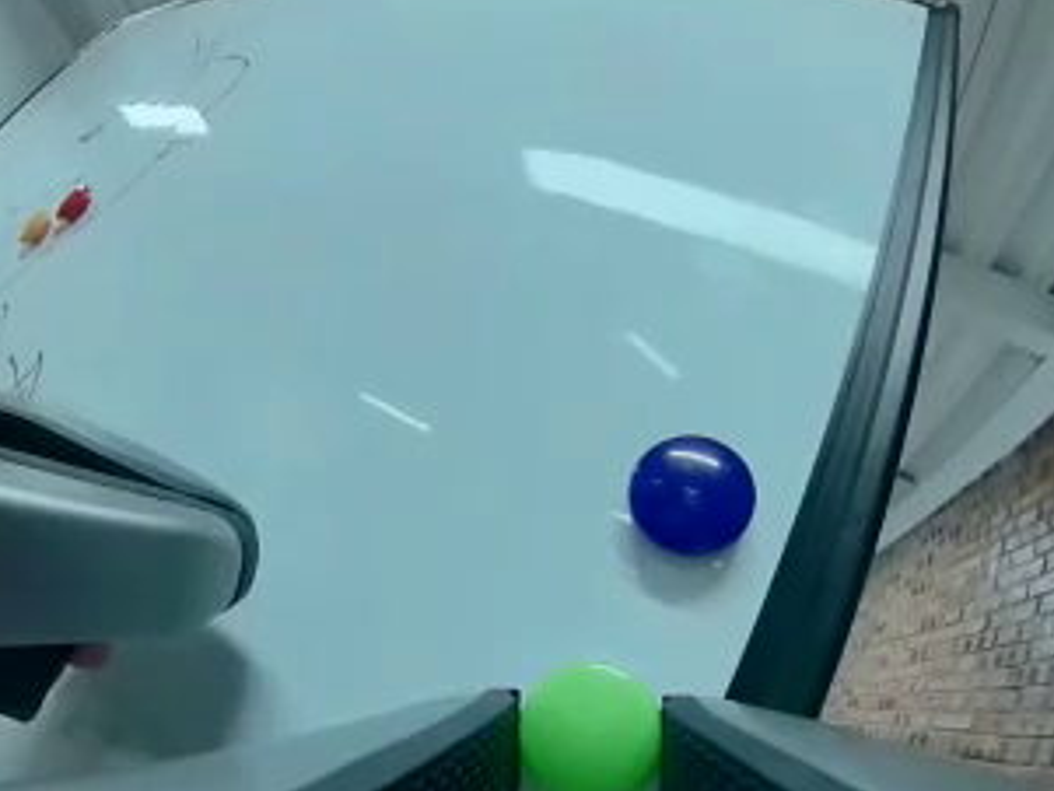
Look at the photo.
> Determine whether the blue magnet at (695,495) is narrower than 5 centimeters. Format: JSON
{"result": true}
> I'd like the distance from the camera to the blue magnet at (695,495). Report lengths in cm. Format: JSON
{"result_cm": 11.7}
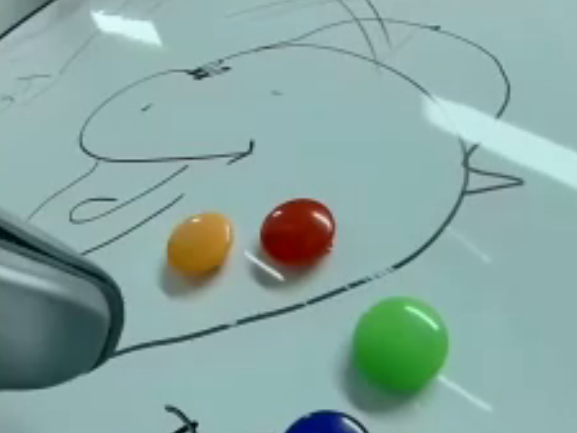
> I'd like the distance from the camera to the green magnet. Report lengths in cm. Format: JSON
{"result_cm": 11.3}
